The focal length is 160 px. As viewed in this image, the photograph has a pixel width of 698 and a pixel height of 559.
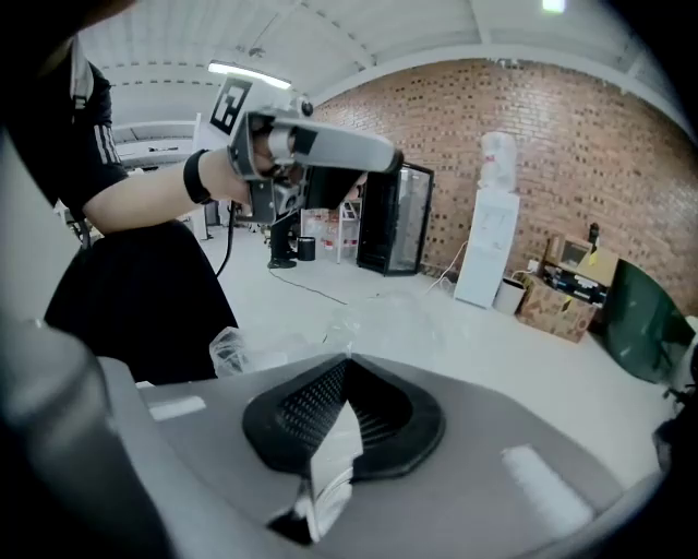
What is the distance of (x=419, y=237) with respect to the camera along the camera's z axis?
154.8 centimetres

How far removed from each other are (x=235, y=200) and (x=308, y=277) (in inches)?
50.31

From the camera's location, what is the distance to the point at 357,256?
69.46 inches

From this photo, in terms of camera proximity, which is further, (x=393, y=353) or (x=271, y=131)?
(x=393, y=353)

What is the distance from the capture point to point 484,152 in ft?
2.750

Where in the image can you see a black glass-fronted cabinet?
(397, 217)

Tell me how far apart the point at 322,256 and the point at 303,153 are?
1.904m

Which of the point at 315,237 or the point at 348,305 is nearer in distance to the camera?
the point at 348,305

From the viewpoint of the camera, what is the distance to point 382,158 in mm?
105

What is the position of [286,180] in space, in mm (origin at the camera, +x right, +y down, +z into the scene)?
(-67, -98, 154)

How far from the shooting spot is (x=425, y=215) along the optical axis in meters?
1.457

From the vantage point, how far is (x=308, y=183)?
0.174 meters

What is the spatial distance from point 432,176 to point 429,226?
19.65 inches

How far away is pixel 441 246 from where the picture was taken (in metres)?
1.547

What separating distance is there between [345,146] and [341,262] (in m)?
1.816

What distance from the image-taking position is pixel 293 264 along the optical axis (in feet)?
5.525

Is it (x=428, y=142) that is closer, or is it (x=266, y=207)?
(x=266, y=207)

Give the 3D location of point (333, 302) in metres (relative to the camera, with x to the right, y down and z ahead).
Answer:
(-0.110, 0.191, 1.058)
